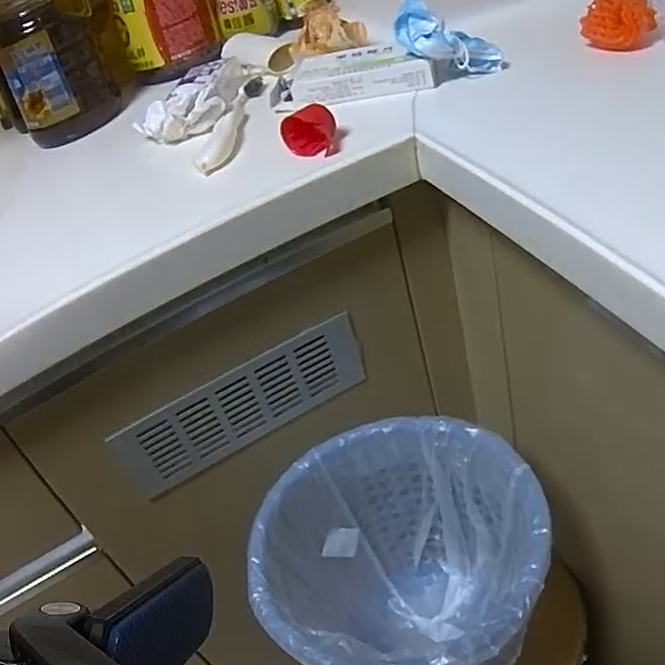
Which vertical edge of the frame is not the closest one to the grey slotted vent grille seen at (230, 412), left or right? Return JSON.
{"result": "right"}
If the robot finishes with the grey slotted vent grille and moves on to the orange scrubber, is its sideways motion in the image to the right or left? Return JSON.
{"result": "right"}
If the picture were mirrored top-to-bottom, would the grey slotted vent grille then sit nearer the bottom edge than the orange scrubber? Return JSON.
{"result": "no"}
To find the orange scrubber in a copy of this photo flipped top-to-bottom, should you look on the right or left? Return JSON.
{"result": "right"}
